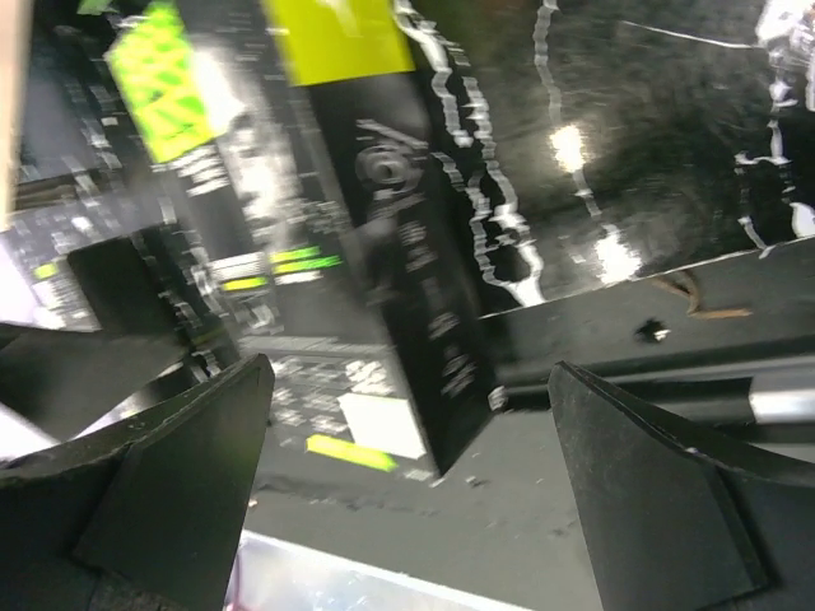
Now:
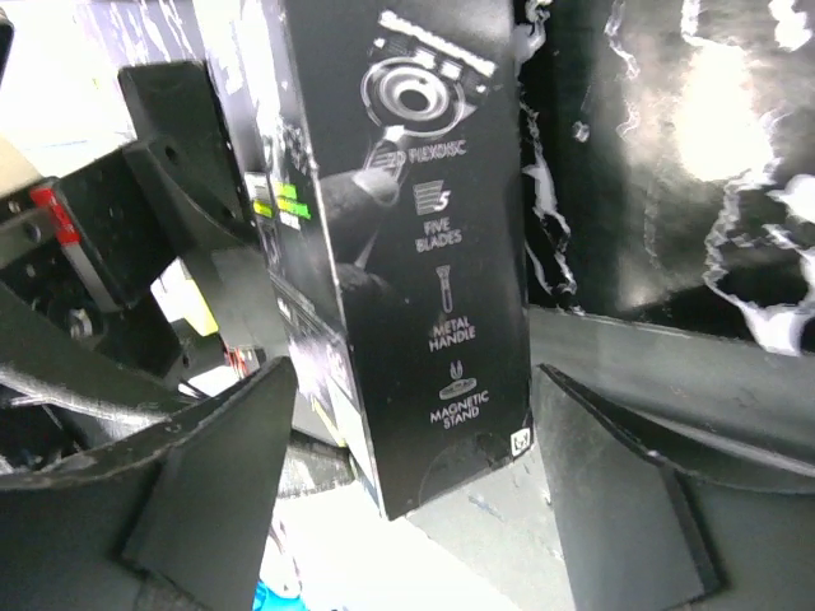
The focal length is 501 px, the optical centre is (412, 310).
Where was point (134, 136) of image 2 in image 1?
[80, 305]
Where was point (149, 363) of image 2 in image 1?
hidden
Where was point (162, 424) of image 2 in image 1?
on the gripper
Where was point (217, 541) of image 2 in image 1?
on the gripper
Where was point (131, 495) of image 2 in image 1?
on the gripper
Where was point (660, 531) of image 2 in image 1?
on the gripper
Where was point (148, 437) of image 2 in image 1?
on the gripper
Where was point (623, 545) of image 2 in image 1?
on the gripper
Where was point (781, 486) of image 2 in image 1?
on the gripper
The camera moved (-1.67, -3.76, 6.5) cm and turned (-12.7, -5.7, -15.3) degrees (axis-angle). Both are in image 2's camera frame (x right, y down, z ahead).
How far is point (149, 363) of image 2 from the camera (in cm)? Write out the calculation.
Match in image 1: hidden, so can't triangulate
Depth by eye ≈ 20.8 cm
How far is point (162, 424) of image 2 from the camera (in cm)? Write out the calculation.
Match in image 1: it moves with the camera, so can't triangulate
Depth by eye ≈ 9.5 cm
